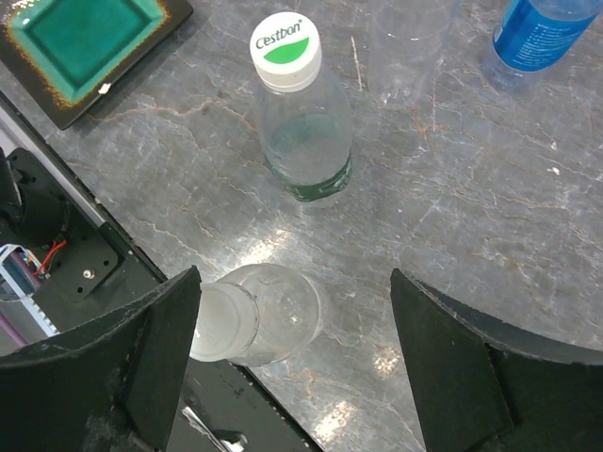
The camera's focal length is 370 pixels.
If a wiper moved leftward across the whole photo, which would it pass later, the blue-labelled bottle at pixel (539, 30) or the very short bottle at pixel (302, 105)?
the very short bottle
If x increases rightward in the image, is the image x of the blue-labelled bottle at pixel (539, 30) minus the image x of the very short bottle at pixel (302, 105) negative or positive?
positive
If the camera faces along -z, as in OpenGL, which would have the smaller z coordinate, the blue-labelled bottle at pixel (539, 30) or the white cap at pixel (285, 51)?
the blue-labelled bottle
